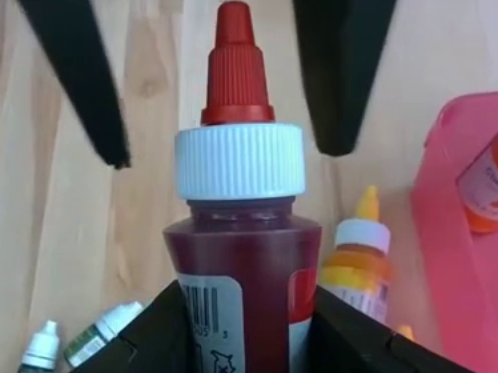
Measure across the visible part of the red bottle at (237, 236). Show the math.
True size ~ 3.0 cm
Opposite edges: (165, 236), (320, 236)
Size in the image = 320 - 165 = 155 px
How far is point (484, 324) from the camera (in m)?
0.171
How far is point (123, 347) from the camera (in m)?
0.070
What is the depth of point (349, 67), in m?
0.082
